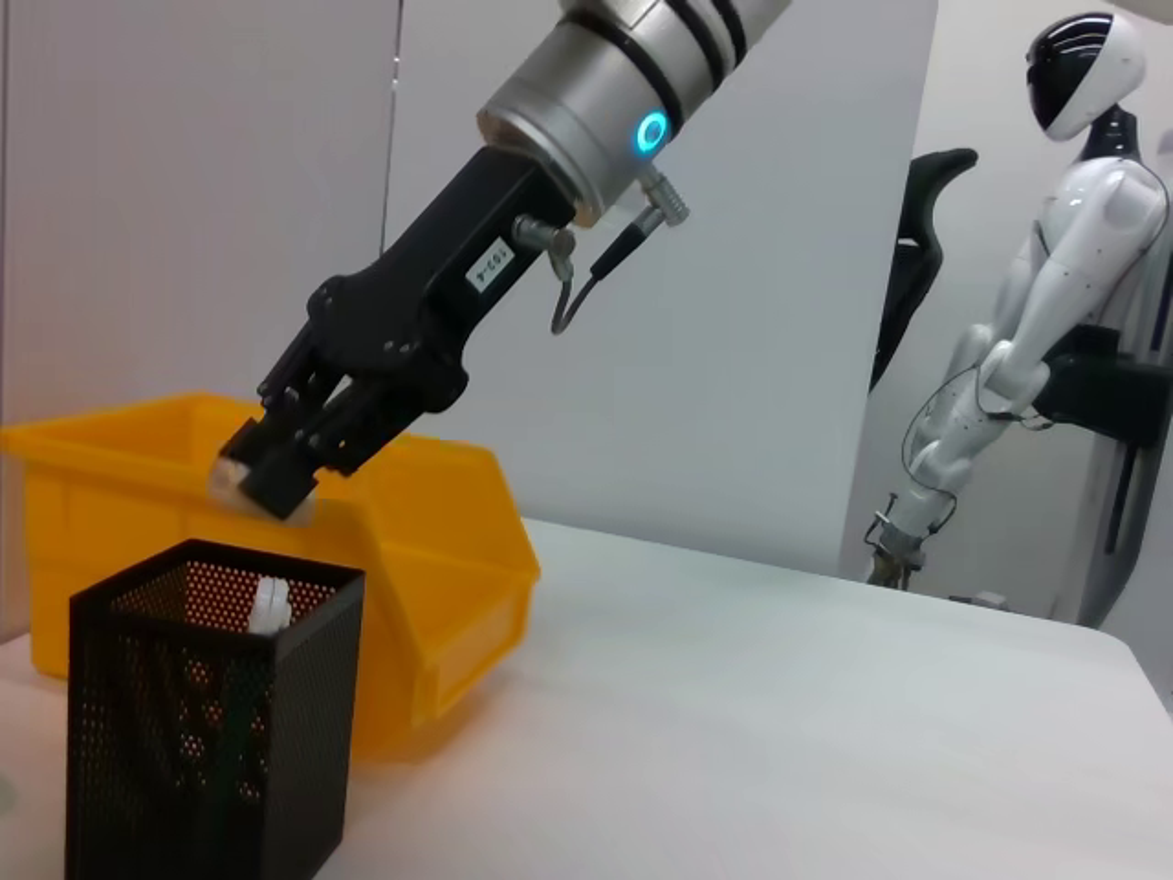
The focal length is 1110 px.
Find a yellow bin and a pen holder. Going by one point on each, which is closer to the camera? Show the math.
Yellow bin: pixel (116, 481), depth ≈ 48.9 cm
Pen holder: pixel (209, 728), depth ≈ 35.4 cm
Comparison: 35.4 < 48.9
Closer: pen holder
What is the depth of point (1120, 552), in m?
1.98
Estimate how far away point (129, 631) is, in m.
0.35
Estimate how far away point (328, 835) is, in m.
0.42
